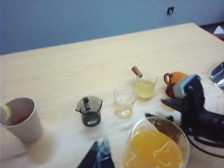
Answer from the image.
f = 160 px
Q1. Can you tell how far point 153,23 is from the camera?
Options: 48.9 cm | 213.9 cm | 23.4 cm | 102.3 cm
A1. 213.9 cm

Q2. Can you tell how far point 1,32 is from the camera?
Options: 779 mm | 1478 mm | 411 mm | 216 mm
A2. 1478 mm

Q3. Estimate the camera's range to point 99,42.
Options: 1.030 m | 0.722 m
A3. 0.722 m

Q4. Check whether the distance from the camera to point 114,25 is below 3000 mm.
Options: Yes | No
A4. Yes

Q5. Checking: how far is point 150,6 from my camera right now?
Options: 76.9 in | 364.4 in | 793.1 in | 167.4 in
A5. 76.9 in

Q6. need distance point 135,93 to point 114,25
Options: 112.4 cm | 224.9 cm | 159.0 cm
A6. 159.0 cm

